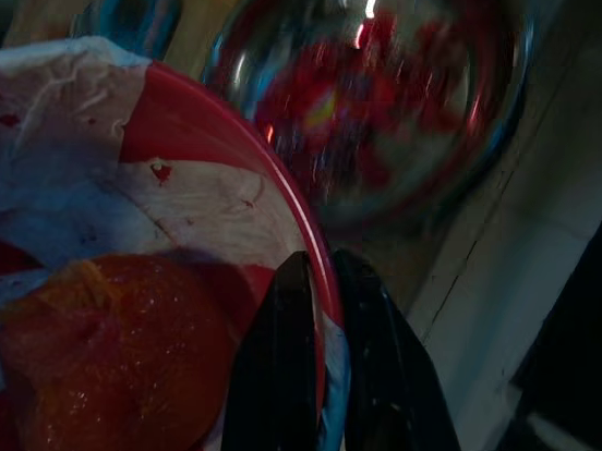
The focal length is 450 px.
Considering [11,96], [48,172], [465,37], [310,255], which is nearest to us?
[310,255]

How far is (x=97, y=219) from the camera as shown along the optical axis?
0.145 metres

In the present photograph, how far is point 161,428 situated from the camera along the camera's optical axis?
0.389 ft

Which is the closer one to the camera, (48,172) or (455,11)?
(48,172)

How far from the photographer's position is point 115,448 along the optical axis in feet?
0.375

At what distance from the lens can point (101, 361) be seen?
0.374ft

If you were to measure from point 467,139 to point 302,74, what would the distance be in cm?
11.8

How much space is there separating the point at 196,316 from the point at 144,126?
5.4 centimetres

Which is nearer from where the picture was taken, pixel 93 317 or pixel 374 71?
pixel 93 317

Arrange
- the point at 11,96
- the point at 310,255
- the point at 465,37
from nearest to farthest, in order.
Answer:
the point at 310,255 < the point at 11,96 < the point at 465,37

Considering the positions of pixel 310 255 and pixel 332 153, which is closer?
pixel 310 255

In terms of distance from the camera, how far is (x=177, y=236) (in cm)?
14.5

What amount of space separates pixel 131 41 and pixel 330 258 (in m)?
0.395

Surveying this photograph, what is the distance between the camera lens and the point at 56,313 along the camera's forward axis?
0.120 m

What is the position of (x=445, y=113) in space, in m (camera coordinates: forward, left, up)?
(0.247, -0.080, 0.062)

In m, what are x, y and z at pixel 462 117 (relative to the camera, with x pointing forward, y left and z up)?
(0.242, -0.088, 0.059)

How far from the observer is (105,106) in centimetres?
10.9

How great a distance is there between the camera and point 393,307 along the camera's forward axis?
79mm

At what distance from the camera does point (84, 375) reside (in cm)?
11.3

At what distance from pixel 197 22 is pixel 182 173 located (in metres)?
0.284

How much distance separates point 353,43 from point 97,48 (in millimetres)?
216

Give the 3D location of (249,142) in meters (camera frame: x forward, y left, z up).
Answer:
(0.090, 0.010, 0.017)

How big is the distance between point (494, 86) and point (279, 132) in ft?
0.429
